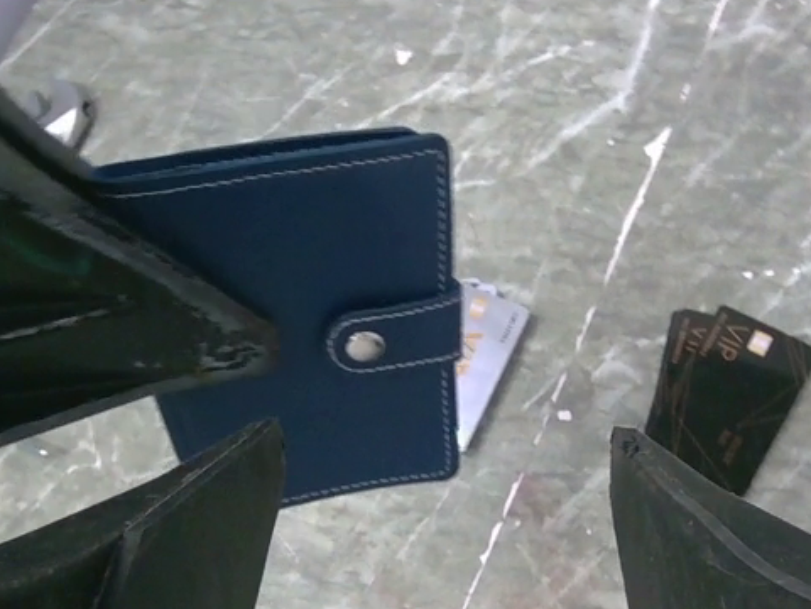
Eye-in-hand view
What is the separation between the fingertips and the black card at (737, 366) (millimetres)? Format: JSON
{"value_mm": 261}
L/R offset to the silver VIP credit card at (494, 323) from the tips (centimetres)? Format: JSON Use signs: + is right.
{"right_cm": 1.8}
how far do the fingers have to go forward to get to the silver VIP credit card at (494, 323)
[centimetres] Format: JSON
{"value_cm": 18.8}
